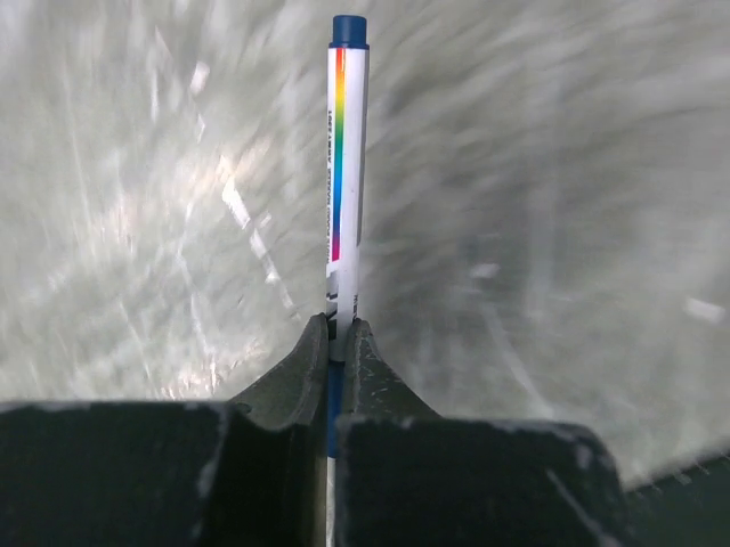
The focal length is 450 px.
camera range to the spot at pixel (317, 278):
8 in
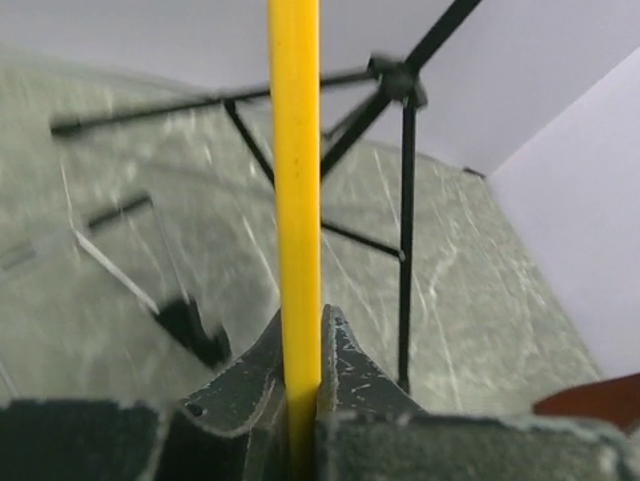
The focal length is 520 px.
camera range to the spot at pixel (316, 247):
3 in
